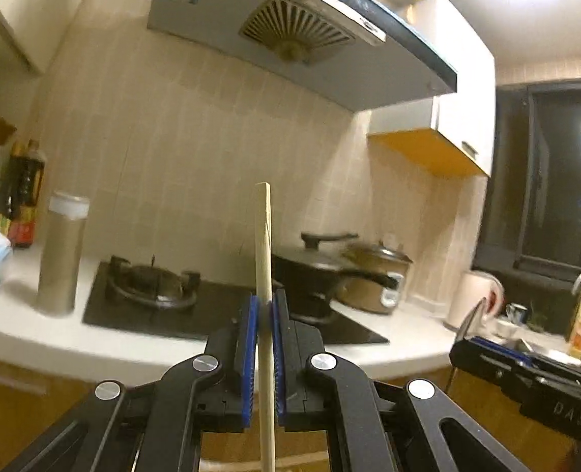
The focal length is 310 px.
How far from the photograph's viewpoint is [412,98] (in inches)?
37.73

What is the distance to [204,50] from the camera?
0.895 metres

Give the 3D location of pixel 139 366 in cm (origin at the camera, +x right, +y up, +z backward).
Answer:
(-21.5, -19.2, -38.7)

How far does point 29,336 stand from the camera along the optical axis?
30.7 centimetres

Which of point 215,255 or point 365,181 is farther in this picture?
point 365,181

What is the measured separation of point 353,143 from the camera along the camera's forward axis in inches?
49.23

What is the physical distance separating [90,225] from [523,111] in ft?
7.327

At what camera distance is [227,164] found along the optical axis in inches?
39.62

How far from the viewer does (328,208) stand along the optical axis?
1233 millimetres

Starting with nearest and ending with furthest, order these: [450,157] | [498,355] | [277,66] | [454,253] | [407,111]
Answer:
[498,355]
[277,66]
[407,111]
[450,157]
[454,253]

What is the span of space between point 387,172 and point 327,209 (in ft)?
1.229

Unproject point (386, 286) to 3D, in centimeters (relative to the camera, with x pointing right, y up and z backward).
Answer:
(20.3, -10.5, -63.1)

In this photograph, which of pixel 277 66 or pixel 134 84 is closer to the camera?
pixel 134 84

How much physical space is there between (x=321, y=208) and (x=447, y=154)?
597 mm

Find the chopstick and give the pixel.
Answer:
(266,274)

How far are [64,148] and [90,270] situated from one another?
0.399 m

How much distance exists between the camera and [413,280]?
61.23 inches

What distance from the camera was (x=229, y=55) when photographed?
93.9 cm
